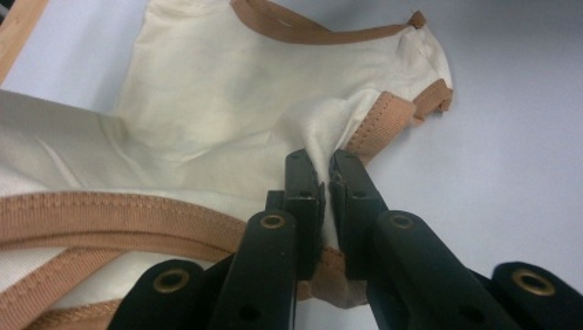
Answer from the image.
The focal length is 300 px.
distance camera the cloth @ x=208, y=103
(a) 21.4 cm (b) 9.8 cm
a
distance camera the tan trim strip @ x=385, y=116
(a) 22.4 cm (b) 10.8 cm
b
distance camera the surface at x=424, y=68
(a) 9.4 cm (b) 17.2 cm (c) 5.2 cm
b
